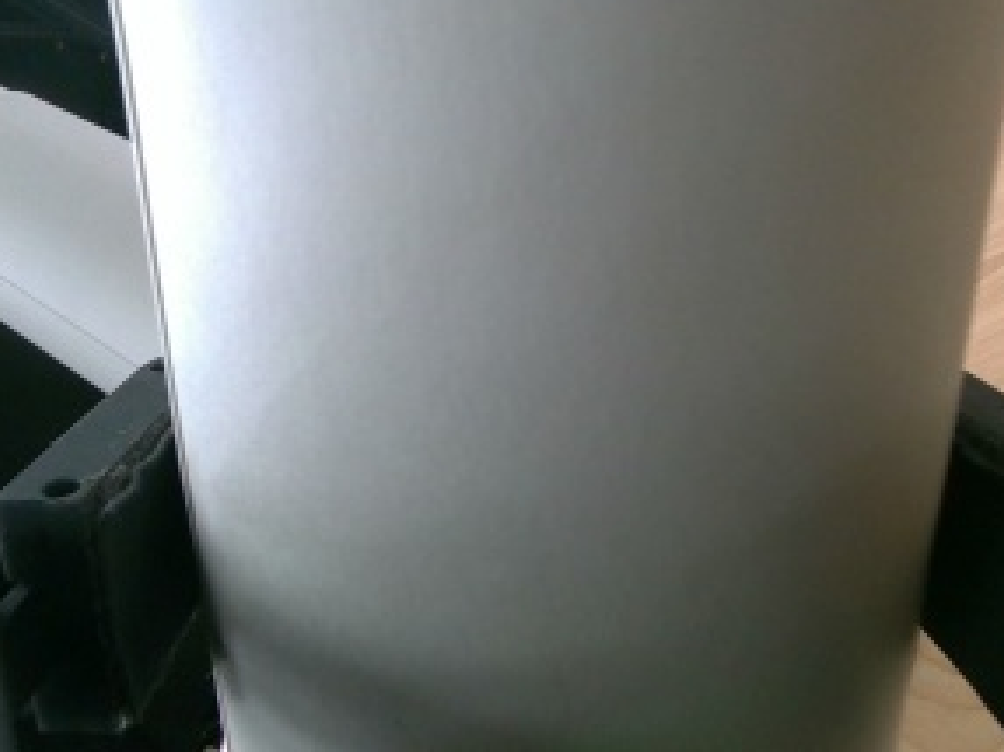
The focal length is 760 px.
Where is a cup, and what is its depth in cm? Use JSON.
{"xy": [575, 348], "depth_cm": 5.2}
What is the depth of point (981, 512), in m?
0.07
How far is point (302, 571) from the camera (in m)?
0.06
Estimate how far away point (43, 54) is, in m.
1.79
